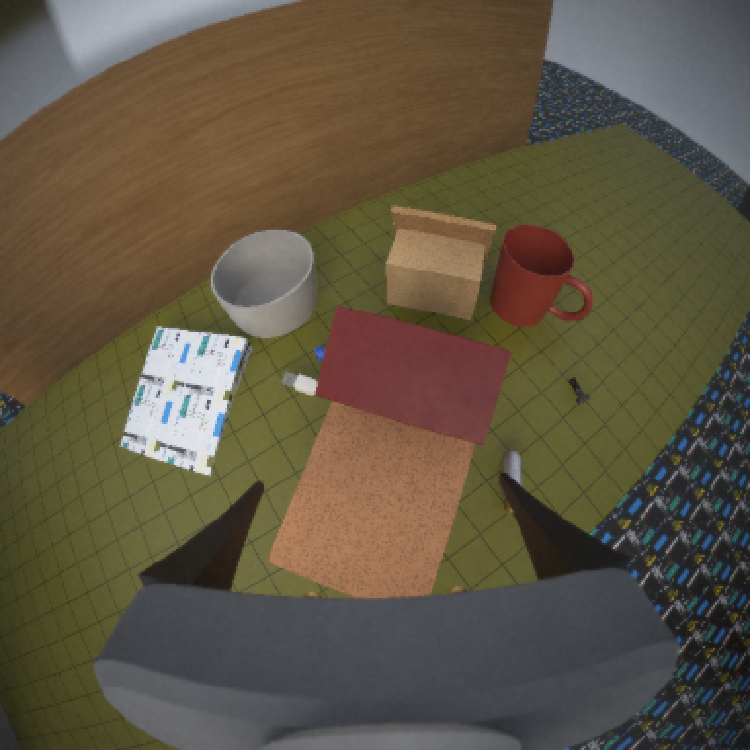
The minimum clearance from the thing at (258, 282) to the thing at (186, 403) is 1.2 centimetres.
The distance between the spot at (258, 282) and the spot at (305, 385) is 17.1 centimetres.
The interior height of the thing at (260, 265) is 5.9 centimetres.
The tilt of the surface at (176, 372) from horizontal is 8 degrees.
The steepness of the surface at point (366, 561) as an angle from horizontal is 0 degrees.
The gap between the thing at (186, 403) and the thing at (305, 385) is 5.1 centimetres.
